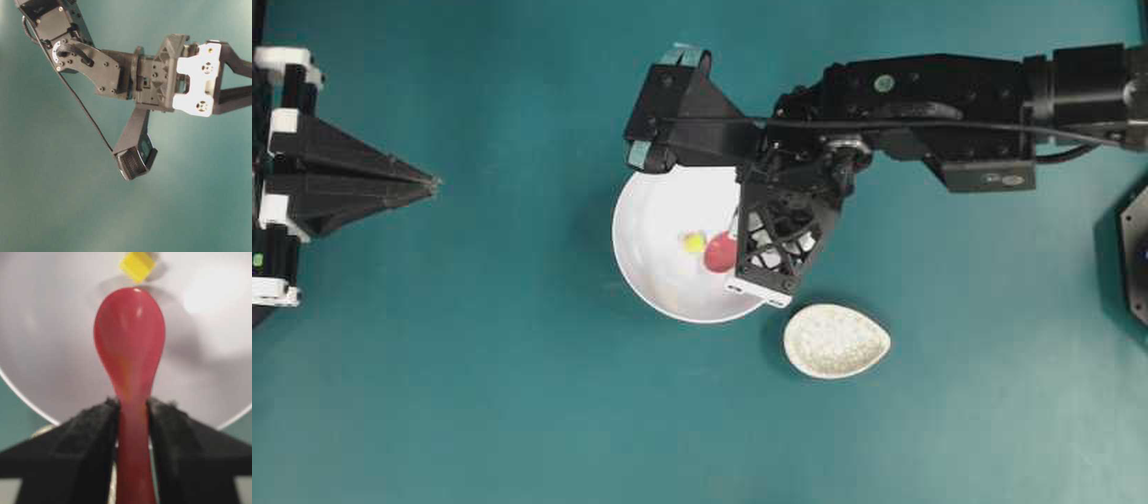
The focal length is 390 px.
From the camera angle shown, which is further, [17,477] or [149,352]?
[149,352]

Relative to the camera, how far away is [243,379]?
0.666 feet

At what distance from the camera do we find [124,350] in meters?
0.18

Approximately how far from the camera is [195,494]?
7.2cm

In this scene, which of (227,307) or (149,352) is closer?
(149,352)

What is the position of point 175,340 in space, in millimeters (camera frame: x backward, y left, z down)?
(-239, -30, -23)

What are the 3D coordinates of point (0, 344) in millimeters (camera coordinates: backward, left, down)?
(-204, 64, -17)

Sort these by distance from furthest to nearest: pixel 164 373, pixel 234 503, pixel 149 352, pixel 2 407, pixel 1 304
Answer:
pixel 2 407
pixel 164 373
pixel 1 304
pixel 149 352
pixel 234 503

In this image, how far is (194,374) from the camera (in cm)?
22.8

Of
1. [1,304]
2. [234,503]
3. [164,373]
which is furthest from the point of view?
[164,373]

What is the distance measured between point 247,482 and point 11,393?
24.4 centimetres

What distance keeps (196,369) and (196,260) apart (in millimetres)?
62

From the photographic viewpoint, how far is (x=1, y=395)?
29.4 cm

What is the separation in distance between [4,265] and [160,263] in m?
0.09

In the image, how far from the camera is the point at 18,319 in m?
0.21

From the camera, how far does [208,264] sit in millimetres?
221

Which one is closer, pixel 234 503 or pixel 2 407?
pixel 234 503

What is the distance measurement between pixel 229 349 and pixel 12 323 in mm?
119

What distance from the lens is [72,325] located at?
0.24 metres

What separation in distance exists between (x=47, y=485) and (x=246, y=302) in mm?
168

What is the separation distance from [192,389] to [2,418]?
6.13 inches

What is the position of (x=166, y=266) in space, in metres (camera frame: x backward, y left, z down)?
(-0.228, -0.024, -0.064)

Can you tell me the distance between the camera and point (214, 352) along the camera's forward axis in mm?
224
